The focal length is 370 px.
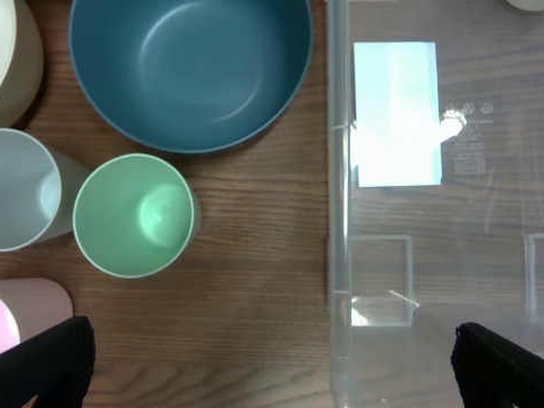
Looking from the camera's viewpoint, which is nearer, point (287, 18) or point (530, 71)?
point (287, 18)

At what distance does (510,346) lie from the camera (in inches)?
3.02

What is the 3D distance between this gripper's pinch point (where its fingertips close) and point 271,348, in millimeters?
233

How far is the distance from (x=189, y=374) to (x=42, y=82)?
11.05 inches

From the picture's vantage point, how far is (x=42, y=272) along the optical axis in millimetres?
313

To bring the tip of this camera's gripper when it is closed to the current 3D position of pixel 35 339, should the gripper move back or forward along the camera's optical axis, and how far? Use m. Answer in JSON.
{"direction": "back", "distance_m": 0.017}

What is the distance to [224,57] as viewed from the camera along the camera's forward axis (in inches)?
12.44

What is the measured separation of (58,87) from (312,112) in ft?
0.721

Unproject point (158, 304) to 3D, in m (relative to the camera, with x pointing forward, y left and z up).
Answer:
(0.312, 0.096, -0.085)

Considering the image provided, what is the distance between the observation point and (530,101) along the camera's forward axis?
312 millimetres

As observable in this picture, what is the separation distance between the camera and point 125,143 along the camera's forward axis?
31.6 centimetres

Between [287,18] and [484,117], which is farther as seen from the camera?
[484,117]

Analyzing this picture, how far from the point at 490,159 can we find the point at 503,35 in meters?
0.109

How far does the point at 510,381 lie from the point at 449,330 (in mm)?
269

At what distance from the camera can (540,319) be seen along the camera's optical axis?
308mm

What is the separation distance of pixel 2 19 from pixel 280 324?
1.162ft

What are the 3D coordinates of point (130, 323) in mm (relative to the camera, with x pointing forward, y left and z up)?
(312, 119, -101)

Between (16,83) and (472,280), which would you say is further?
(472,280)

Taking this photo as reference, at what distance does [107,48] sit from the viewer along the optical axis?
282mm

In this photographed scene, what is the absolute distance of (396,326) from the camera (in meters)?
0.311

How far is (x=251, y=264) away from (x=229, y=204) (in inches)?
2.13

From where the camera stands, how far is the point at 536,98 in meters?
0.313

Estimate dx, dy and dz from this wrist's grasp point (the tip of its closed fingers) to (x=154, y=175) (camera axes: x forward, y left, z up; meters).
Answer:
(0.181, 0.088, 0.056)

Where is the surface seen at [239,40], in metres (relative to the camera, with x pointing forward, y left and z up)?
(0.316, 0.027, 0.141)

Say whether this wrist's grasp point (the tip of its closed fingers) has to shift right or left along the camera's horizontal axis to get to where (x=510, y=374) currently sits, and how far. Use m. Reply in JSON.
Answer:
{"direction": "right", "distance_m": 0.047}
